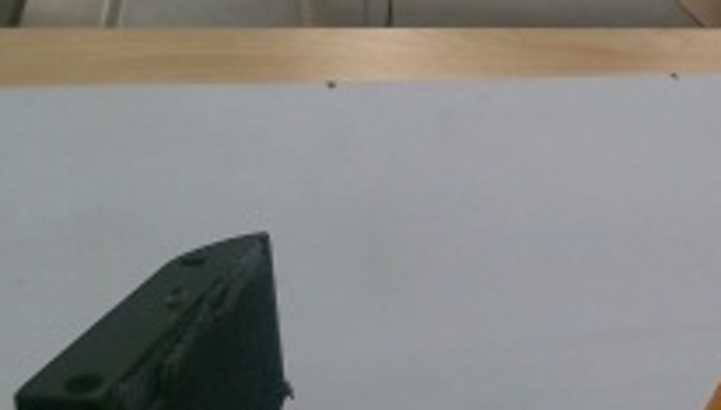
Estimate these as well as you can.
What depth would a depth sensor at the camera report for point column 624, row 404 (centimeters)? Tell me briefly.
Point column 624, row 404 has a depth from the camera of 24.3 centimeters.
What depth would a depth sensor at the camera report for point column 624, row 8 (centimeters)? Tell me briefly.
Point column 624, row 8 has a depth from the camera of 223.1 centimeters.
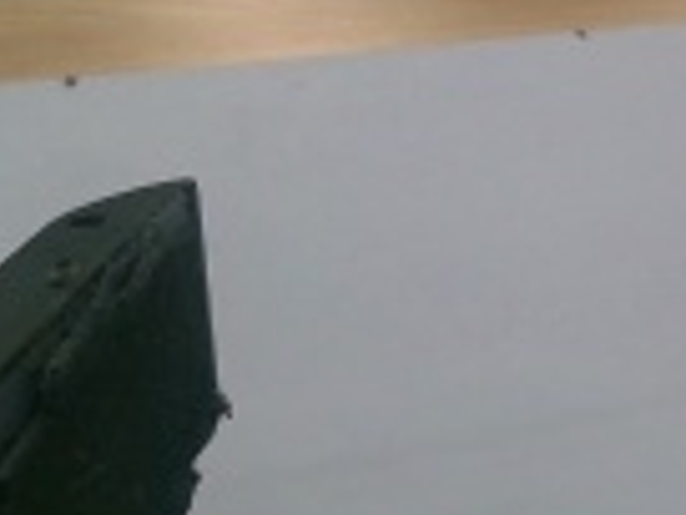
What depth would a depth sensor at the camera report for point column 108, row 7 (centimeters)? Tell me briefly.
Point column 108, row 7 has a depth from the camera of 48.2 centimeters.
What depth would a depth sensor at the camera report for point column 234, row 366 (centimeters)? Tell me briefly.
Point column 234, row 366 has a depth from the camera of 30.5 centimeters.
